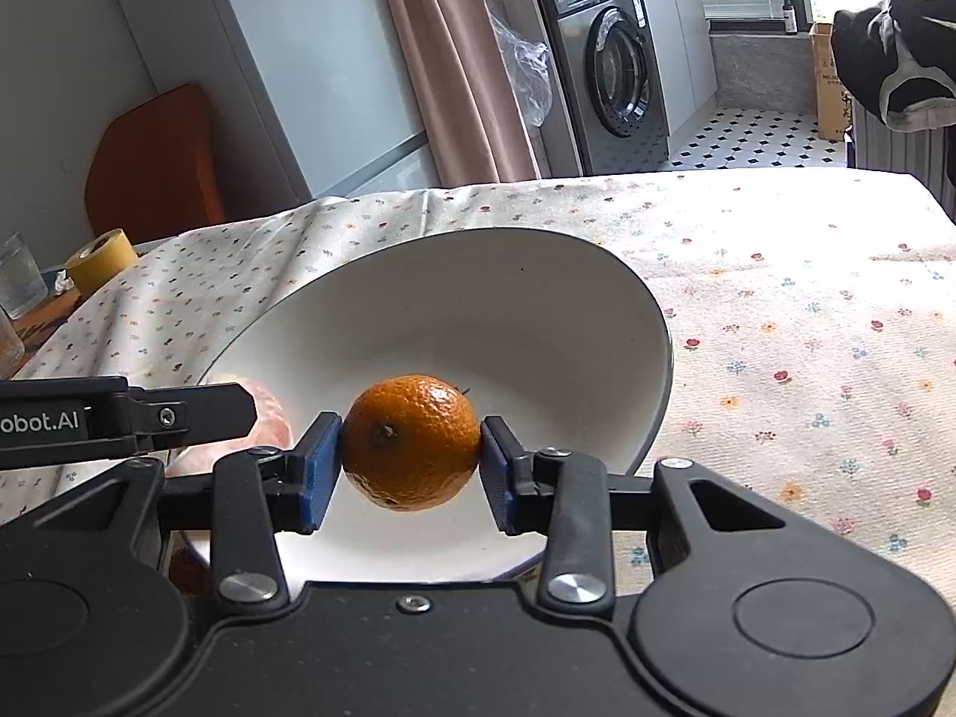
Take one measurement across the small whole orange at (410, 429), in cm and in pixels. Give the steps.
Real size: about 3.2 cm
Edge pixels: (410, 375), (410, 510)
Size in pixels = 510 - 375 = 135 px
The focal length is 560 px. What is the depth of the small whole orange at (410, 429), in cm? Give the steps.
Depth = focal length * real size / size in pixels = 560 * 3.2 / 135 = 13.3 cm
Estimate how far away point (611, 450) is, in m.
0.162
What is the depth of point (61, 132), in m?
1.144
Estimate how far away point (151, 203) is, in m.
1.118
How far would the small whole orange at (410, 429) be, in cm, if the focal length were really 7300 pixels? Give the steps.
Depth = focal length * real size / size in pixels = 7300 * 3.2 / 135 = 173.0 cm
